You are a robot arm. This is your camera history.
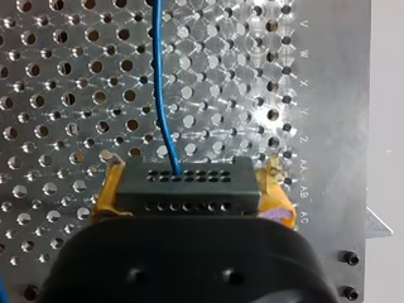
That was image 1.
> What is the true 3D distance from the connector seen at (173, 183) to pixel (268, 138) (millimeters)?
172 millimeters.
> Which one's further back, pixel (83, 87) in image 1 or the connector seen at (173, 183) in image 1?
Pixel (83, 87) in image 1.
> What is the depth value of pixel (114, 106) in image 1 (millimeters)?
256 millimeters.
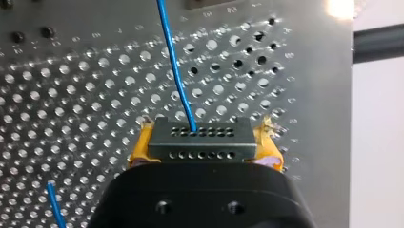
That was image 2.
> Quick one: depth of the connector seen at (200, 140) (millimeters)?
115 millimeters.
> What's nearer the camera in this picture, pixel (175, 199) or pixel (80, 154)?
Pixel (175, 199).
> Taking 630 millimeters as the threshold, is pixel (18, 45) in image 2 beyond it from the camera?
No.
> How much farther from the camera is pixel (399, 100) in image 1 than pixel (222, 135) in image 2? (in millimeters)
176 millimeters.
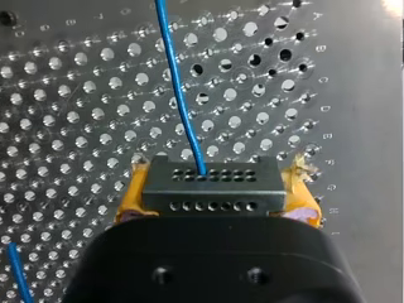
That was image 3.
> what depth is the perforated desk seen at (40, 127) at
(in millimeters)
298 millimeters.
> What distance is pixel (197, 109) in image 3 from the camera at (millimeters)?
273 millimeters.
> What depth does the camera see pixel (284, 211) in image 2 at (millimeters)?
70 millimeters.
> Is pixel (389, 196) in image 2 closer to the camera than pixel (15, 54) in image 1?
No.
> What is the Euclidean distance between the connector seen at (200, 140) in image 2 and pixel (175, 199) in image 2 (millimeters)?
44 millimeters.
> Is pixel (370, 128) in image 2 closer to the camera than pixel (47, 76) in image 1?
No.
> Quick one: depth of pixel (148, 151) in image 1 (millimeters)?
264 millimeters.
